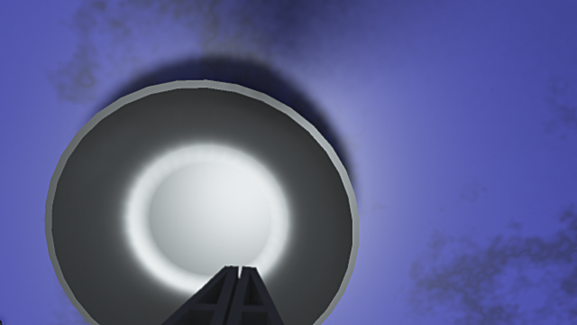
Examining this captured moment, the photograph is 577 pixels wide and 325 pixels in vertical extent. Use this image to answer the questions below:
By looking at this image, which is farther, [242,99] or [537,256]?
[537,256]

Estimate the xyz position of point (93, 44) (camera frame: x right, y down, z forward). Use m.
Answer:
(-0.087, -0.052, 0.202)

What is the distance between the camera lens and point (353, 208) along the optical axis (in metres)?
0.199

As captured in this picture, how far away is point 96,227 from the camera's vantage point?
213 mm

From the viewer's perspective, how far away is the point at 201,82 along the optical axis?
0.602 feet

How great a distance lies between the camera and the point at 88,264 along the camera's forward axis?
0.697 feet

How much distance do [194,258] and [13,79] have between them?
0.382 ft

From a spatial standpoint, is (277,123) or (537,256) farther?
(537,256)

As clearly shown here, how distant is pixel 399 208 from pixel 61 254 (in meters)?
0.159

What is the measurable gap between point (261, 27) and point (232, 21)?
0.013 meters

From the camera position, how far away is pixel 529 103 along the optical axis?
21.4 centimetres

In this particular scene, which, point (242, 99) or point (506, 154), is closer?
point (242, 99)

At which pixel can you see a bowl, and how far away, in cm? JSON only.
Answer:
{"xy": [199, 205], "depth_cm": 21.8}

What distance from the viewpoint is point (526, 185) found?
0.225m

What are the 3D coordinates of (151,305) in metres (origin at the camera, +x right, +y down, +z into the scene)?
(-0.068, 0.070, 0.224)

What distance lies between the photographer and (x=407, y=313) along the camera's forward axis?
241 mm

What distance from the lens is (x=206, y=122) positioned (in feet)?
0.668

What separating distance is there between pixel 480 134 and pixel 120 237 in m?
0.180
